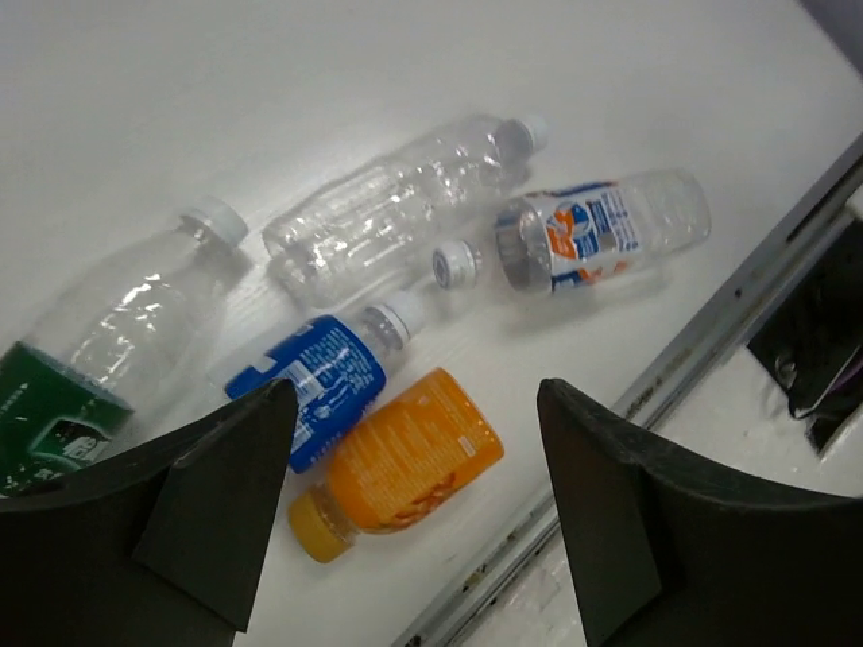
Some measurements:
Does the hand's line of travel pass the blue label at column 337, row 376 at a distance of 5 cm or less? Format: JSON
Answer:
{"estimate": false}
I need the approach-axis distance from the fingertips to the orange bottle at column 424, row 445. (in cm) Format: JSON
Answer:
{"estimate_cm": 4.2}
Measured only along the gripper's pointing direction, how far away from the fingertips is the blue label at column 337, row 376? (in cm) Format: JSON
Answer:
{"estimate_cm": 7.1}
